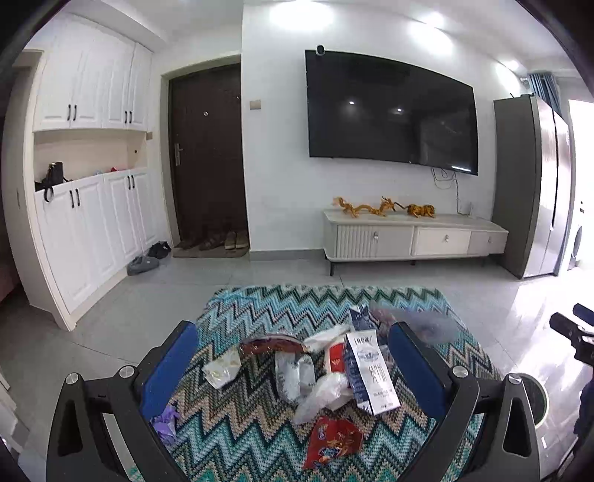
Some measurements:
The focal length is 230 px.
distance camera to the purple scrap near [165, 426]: 8.0in
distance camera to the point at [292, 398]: 10.6in
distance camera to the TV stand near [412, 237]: 58.5in
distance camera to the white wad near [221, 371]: 11.8in
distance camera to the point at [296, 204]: 66.1in
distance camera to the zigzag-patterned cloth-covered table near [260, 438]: 9.0in
